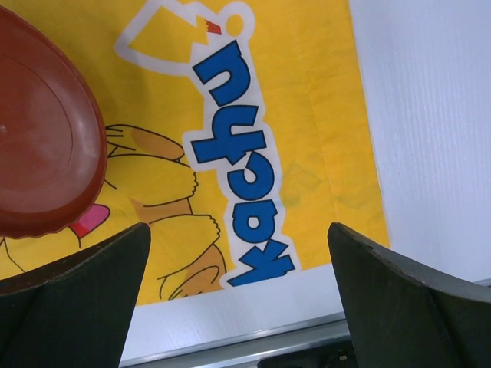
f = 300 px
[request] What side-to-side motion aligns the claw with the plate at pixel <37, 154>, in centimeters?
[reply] About 17.4 cm left, I think.
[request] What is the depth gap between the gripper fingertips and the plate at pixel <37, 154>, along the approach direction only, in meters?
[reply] Estimated 0.106 m.
